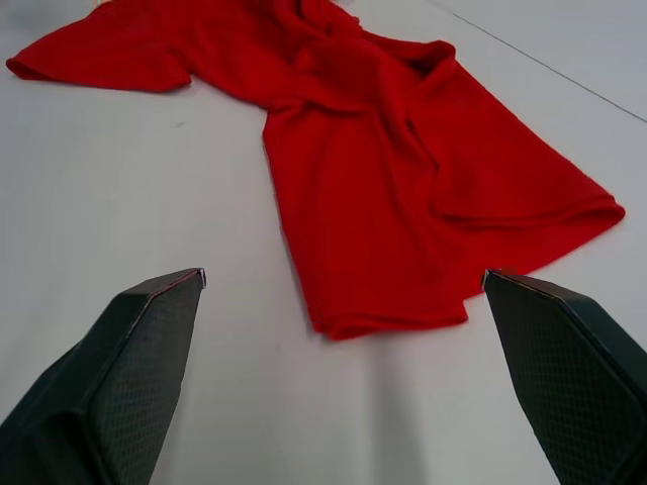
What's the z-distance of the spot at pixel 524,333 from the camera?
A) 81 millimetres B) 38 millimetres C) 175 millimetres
A) 81 millimetres
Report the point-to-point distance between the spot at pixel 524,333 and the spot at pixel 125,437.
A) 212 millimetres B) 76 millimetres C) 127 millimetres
B) 76 millimetres
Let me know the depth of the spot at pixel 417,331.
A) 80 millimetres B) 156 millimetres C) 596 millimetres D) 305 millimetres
B) 156 millimetres
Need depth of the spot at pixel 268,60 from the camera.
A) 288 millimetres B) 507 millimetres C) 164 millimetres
A) 288 millimetres
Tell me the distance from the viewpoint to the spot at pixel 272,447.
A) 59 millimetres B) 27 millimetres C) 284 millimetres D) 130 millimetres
D) 130 millimetres
